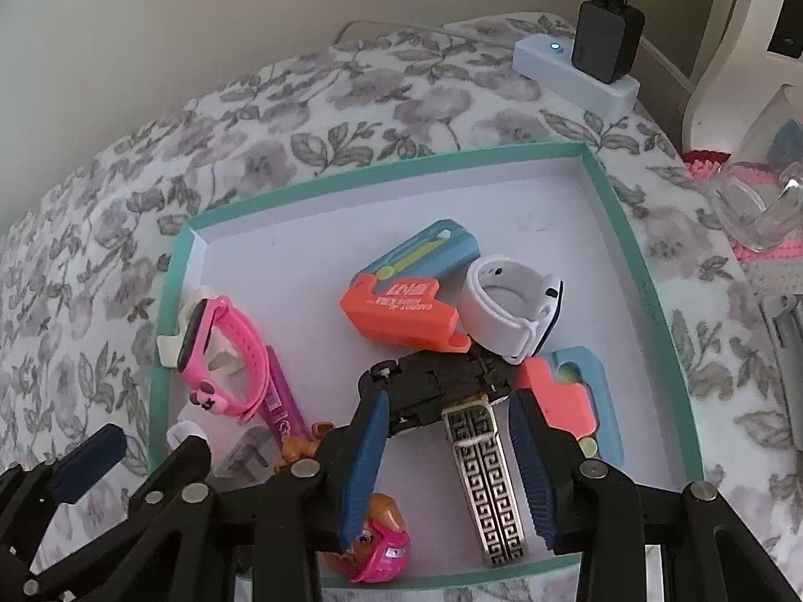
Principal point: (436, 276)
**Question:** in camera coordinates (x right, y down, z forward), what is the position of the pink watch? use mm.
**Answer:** -119, 8, 171

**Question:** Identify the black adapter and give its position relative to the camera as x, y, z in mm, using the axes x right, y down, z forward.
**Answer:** 123, -201, 215

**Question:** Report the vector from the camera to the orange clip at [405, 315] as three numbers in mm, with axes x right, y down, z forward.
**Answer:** -18, 8, 170

